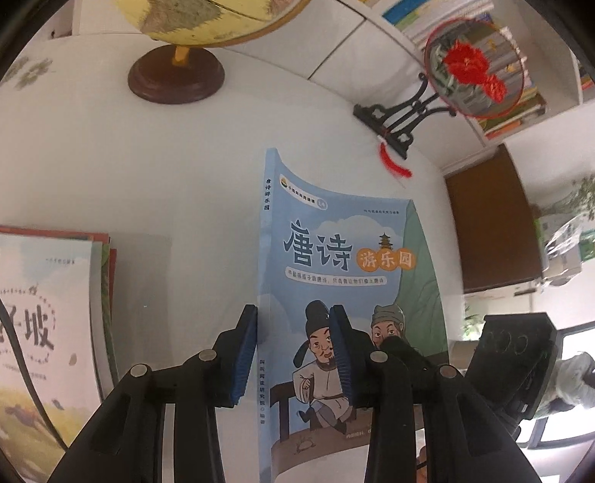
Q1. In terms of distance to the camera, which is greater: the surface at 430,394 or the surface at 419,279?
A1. surface at 419,279

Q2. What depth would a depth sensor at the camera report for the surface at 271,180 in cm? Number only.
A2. 15.5

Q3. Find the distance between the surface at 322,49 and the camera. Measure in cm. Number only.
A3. 30.1

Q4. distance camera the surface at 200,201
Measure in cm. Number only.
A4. 21.5

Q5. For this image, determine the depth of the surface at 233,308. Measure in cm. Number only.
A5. 20.7

